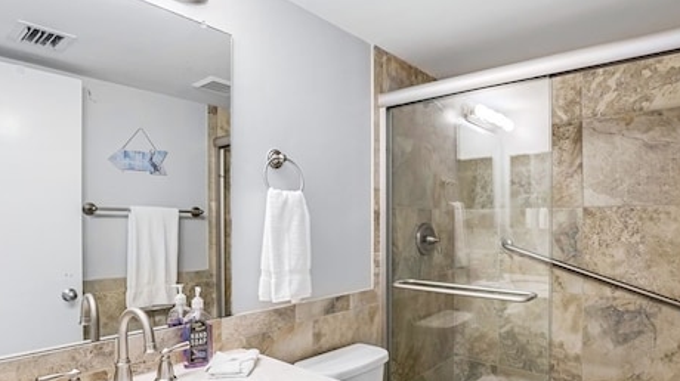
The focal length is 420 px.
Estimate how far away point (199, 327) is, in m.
1.297
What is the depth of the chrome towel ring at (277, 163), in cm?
158.9
